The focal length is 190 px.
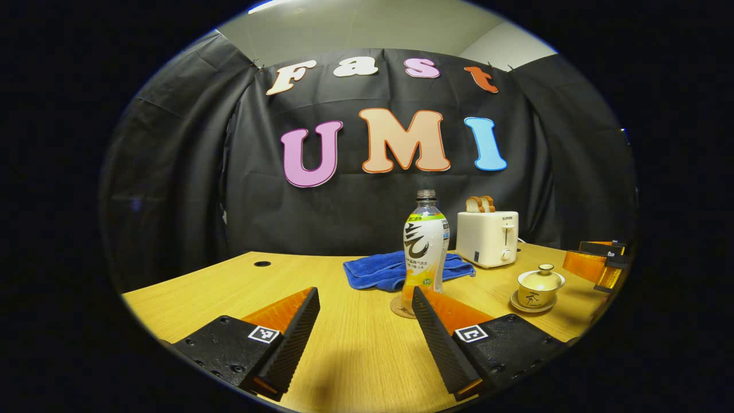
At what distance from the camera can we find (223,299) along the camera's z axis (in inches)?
9.13

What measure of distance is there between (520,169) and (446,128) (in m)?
0.43

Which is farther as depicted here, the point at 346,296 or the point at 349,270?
the point at 349,270

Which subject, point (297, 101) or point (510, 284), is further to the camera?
point (297, 101)

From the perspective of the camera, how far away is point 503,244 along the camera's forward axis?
0.36 meters

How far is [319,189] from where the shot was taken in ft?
2.17

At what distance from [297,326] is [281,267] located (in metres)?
0.44

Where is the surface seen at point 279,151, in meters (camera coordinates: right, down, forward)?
(-0.365, -0.277, 0.669)

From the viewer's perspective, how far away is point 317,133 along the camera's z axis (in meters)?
0.66

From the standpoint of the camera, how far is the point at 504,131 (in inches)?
25.12

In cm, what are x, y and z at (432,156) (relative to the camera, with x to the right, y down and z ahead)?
(24.5, -22.9, 63.8)

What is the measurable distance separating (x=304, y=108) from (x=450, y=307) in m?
0.89

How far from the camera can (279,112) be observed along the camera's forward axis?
672 millimetres

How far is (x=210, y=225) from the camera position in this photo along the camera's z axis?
52.0 centimetres

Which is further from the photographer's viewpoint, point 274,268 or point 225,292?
point 274,268

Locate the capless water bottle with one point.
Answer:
[425, 245]

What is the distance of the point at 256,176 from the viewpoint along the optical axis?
2.102 ft

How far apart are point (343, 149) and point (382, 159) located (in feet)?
0.51

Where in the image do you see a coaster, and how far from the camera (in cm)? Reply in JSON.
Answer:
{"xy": [399, 308], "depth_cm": 25.6}
